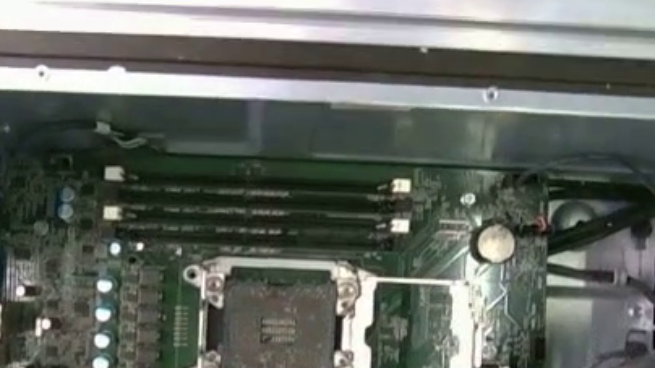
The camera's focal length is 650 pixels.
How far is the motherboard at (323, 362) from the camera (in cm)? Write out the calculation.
Physical span ≈ 28.5 cm
Opposite edges: (7, 362), (542, 362)
Span in the image = 542 − 7 = 535 px
Depth = focal length × physical span / span in the image = 650 × 28.5 / 535 = 34.6 cm
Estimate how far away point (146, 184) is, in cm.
33.8
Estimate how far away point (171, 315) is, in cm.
34.3
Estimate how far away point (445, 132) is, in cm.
26.9
